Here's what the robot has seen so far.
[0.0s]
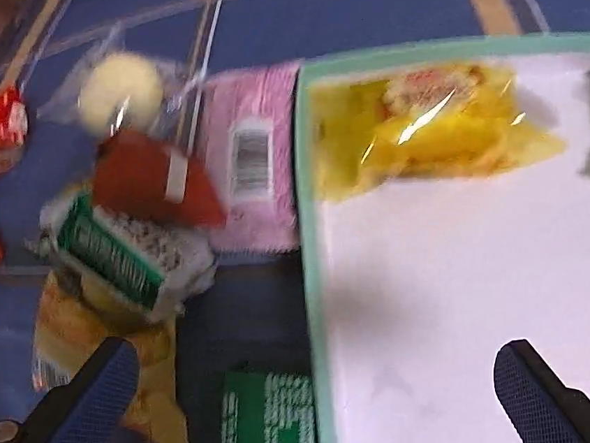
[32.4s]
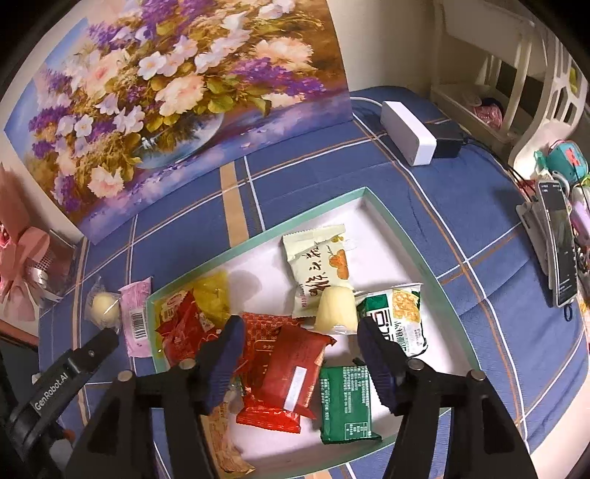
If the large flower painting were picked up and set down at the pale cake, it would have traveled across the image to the right.
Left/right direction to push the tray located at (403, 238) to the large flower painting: left.
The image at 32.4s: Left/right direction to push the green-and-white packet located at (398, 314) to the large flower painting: left.
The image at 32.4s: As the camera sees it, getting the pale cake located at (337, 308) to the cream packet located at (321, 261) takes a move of 0.4 inches left, 1.4 inches up and 1.6 inches forward.
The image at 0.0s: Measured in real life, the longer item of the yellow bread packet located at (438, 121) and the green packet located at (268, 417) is the yellow bread packet.
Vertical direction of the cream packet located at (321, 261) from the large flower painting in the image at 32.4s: down
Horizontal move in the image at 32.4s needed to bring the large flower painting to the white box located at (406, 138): right.
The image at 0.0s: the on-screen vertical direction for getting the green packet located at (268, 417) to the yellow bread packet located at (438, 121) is up
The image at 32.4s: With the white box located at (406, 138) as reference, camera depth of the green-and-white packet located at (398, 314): closer.
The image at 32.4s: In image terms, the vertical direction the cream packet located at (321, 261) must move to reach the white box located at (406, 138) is up.
